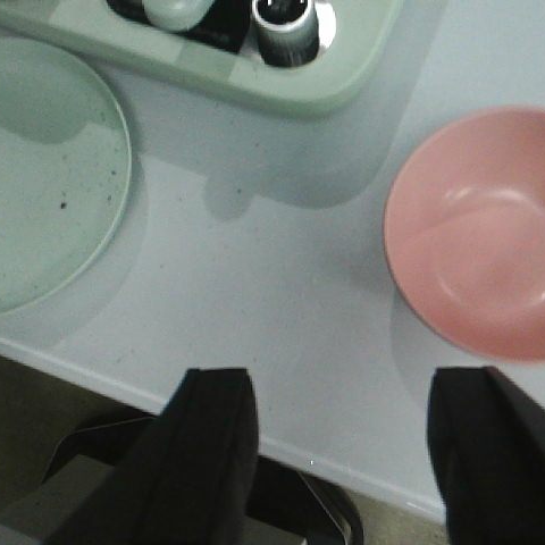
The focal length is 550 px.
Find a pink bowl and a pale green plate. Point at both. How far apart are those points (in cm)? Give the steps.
Pink bowl: at (526, 226), depth ≈ 31.3 cm
Pale green plate: at (49, 131), depth ≈ 35.2 cm
Offset across the image ≈ 29.3 cm
Depth offset = 35.2 - 31.3 = 3.9 cm
Straight-line distance = sqrt(offset across the image^2 + depth offset^2) = sqrt(29.3^2 + 3.9^2) = 29.6 cm
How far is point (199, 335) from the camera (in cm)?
32.2
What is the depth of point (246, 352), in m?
0.319
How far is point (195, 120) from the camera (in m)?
0.352
